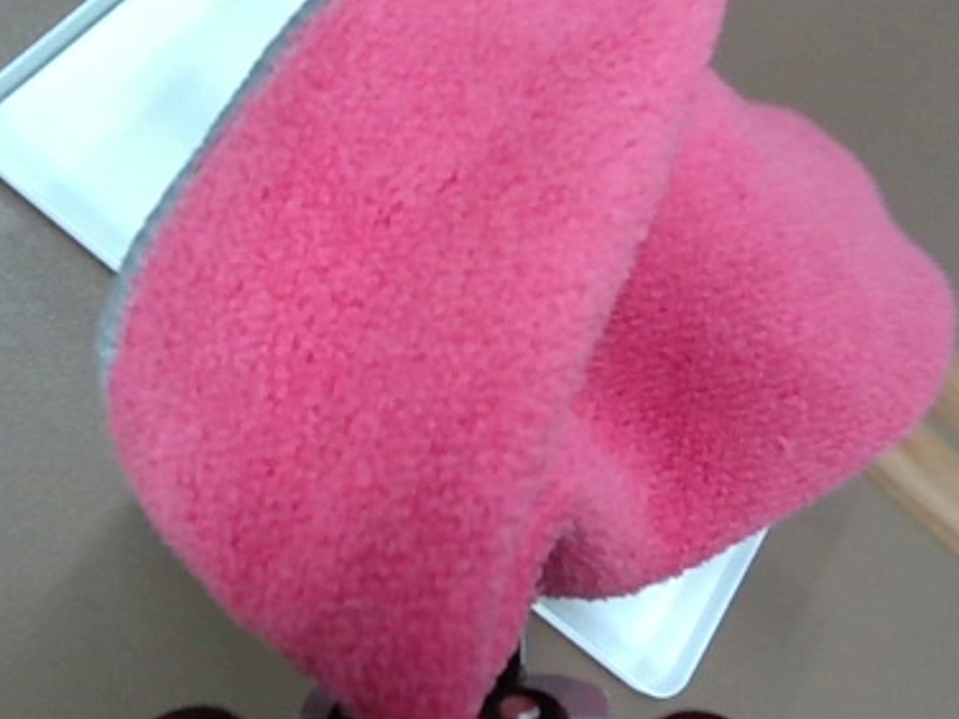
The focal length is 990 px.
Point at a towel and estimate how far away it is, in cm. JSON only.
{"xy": [501, 314], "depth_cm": 11.5}
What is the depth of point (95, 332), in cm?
24.0
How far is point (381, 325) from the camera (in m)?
0.114
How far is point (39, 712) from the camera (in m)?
0.217
